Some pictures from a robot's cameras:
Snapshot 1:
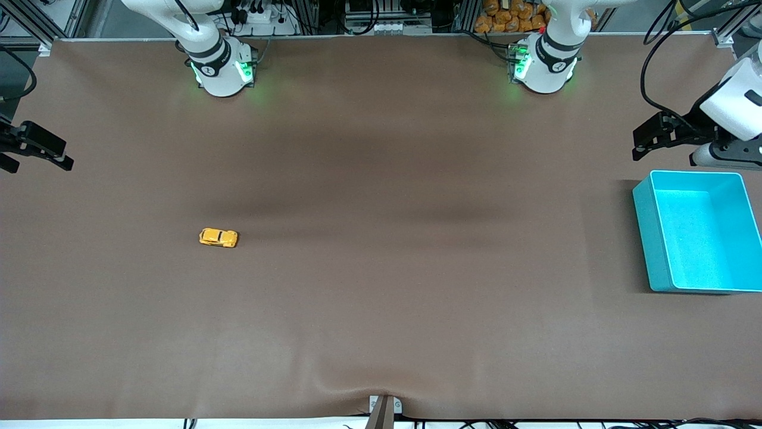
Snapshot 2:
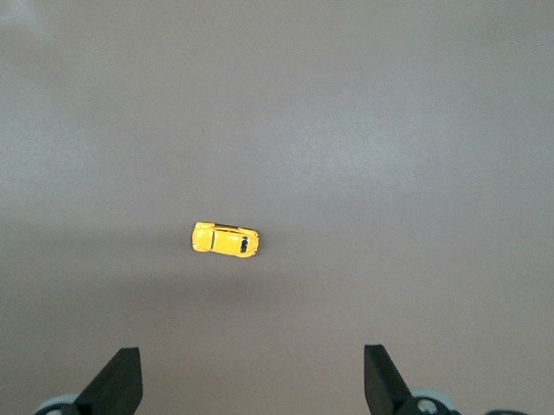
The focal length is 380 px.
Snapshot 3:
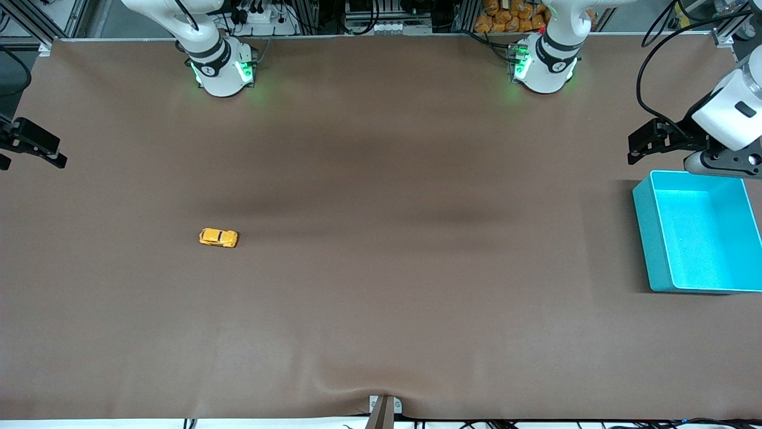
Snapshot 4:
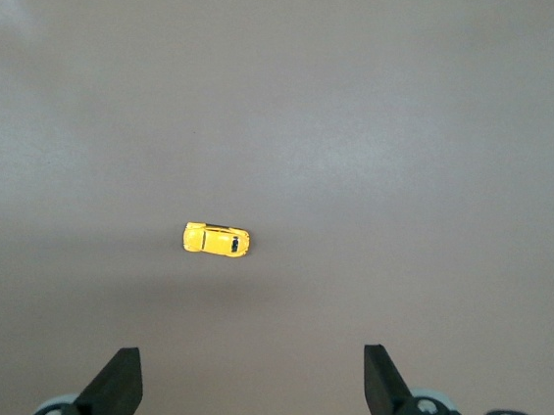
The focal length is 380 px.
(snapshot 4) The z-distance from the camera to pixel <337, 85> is 609 mm.
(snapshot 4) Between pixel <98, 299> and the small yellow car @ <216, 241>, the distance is 234 mm.
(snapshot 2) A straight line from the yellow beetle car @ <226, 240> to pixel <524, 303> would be 492 mm long.
